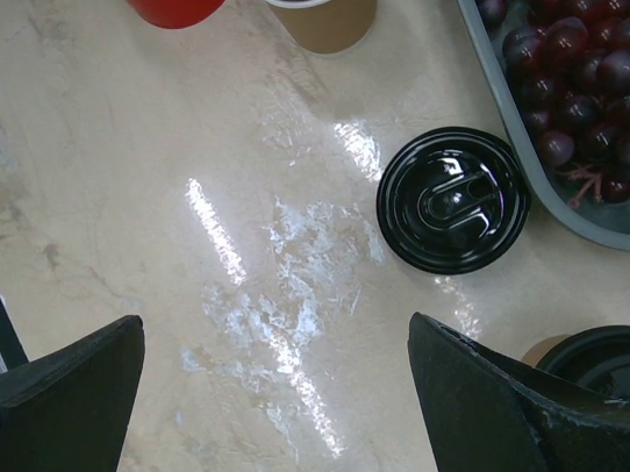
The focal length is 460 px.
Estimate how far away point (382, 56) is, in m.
0.330
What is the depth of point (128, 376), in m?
0.133
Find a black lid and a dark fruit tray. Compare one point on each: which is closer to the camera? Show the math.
Black lid: at (453, 199), depth ≈ 29.2 cm
Dark fruit tray: at (593, 227), depth ≈ 23.4 cm
Depths: 23.4 < 29.2
Closer to the camera: dark fruit tray
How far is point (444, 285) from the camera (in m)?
0.313
